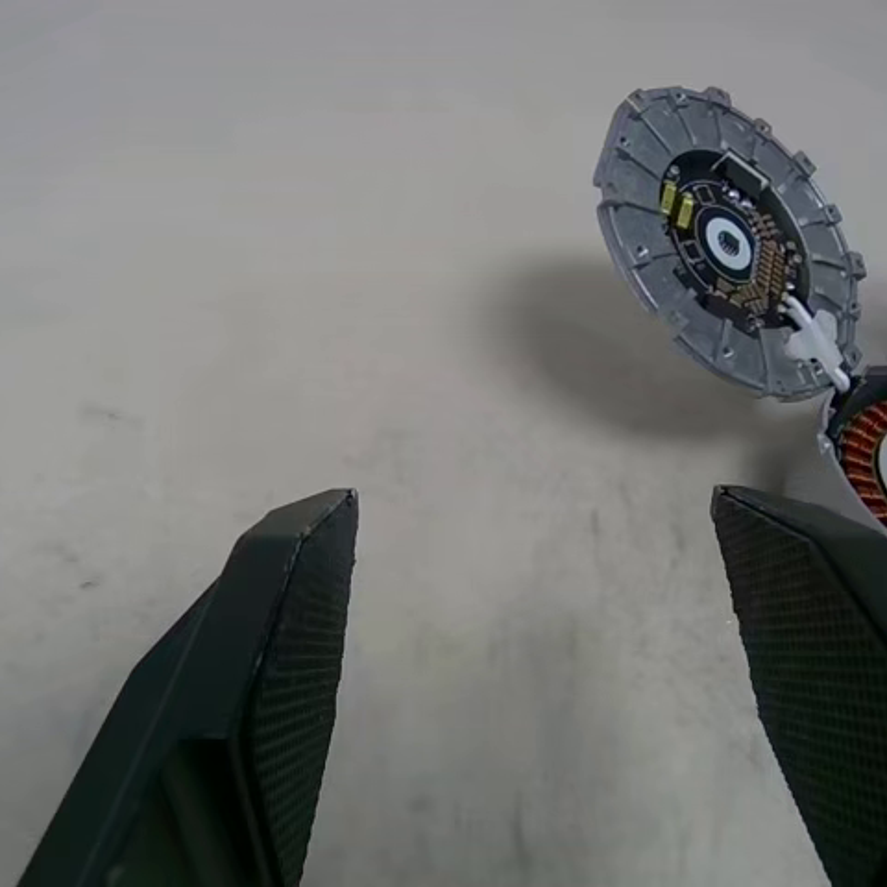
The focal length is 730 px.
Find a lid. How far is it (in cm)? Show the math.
Position in the image: (723, 235)
Edge pixels: (617, 109), (851, 371)
Size in the image = √((851 - 617)² + (371 - 109)²) = 351 px
Actual size ≈ 8.9 cm
Depth = focal length × actual size / size in the image = 730 × 8.9 / 351 = 18.5 cm
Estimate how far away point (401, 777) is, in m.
0.12
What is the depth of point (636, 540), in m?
0.17
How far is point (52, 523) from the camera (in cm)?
14.9
